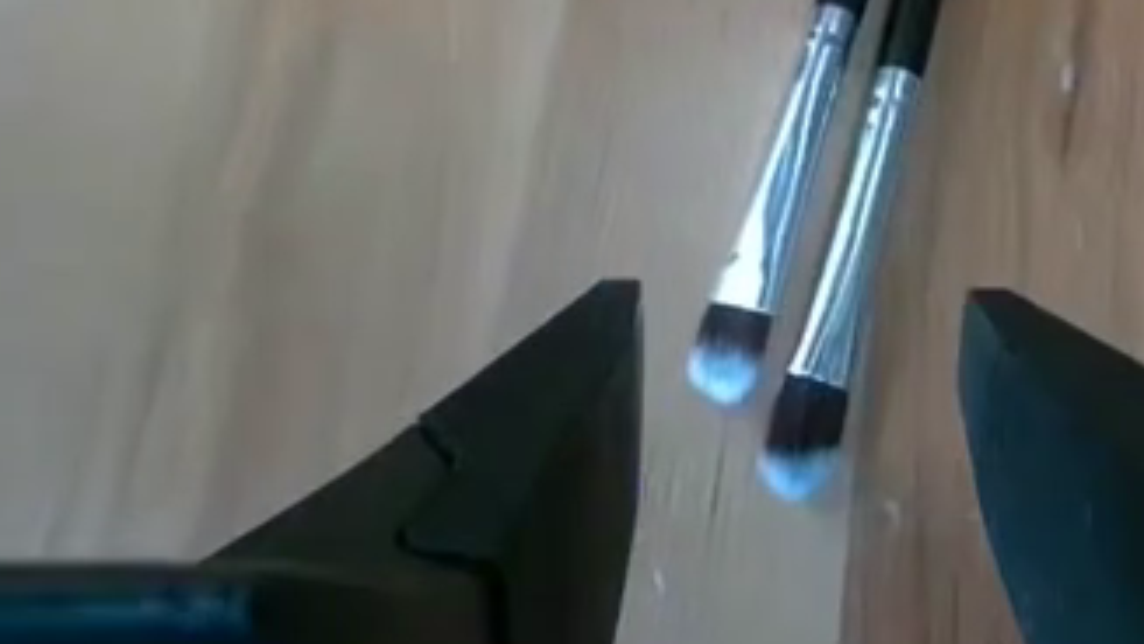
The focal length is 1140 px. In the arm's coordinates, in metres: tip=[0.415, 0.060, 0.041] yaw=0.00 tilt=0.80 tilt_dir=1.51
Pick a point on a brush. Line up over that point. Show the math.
Brush: at (820, 376)
Going straight down, the gripper lands at: (783, 408)
Offset right in the picture ≈ 0.005 m
Offset up in the picture ≈ 0.003 m
Picture right, in the arm's axes = (cos(yaw), sin(yaw)) = (cos(0.00), sin(0.00)) = (1.000, 0.000)
Picture up, in the arm's axes = (-sin(yaw), cos(yaw)) = (0.000, 1.000)
Move = offset right * picture right + offset up * picture up = 0.005 * (1.000, 0.000) + 0.003 * (0.000, 1.000) = (0.005, 0.003) m
New position = tip + move = (0.415, 0.060) + (0.005, 0.003) = (0.420, 0.063) m
Distance to move = sqrt(0.005^2 + 0.003^2) = 0.006 m
Lined up before the move (within 0.02 m)? 0.006 < 0.02, so yes
